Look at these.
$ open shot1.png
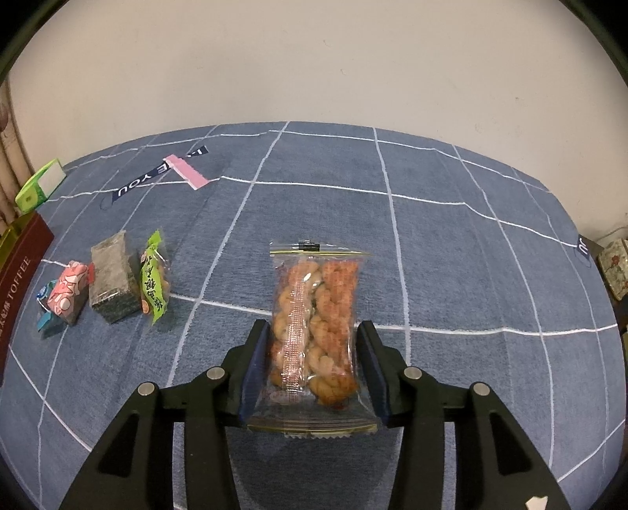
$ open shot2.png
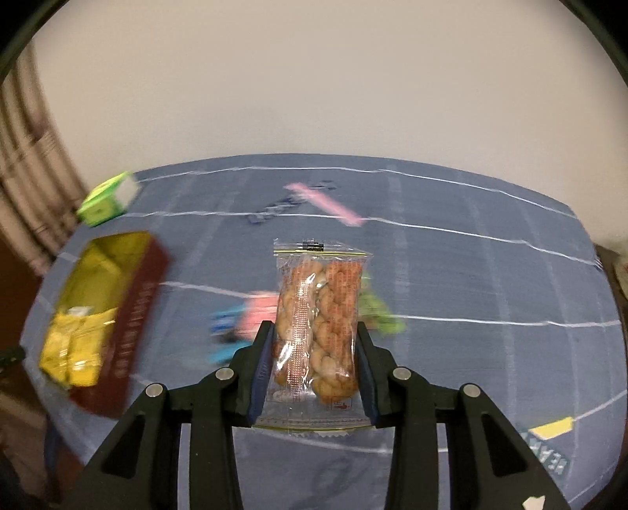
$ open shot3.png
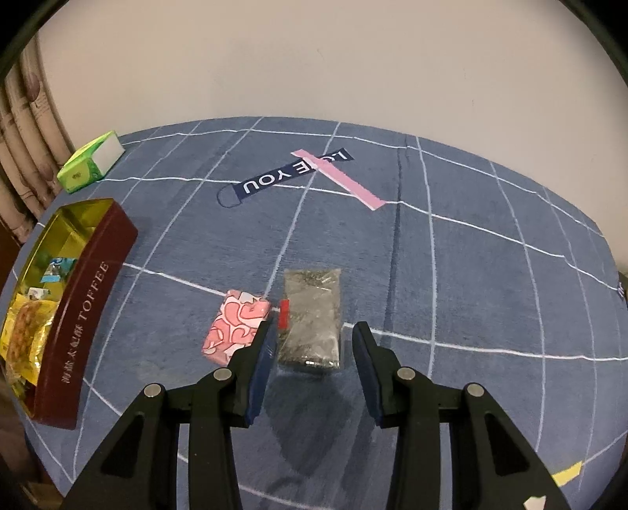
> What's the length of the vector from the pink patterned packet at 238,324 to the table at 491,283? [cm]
About 20.5 centimetres
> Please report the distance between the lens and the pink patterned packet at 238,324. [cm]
About 13.5 centimetres
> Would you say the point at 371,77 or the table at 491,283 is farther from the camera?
The point at 371,77
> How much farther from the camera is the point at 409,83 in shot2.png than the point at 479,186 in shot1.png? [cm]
4.9 centimetres
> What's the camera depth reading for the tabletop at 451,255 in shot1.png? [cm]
About 16.2 centimetres
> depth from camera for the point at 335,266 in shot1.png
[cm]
About 12.1 centimetres
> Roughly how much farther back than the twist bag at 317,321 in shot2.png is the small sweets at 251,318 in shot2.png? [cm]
About 9.8 centimetres
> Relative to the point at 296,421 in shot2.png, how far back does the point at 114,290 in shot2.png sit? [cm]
About 17.8 centimetres
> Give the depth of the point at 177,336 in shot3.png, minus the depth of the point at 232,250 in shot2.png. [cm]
-13.5 centimetres
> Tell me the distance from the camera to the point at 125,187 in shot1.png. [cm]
About 22.8 centimetres
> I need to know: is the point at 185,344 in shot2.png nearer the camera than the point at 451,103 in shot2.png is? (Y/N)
Y
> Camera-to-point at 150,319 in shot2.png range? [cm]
About 23.7 centimetres
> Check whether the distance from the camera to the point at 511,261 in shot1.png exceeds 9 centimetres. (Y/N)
Y
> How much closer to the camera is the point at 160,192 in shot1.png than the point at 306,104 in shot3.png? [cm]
10.1 centimetres
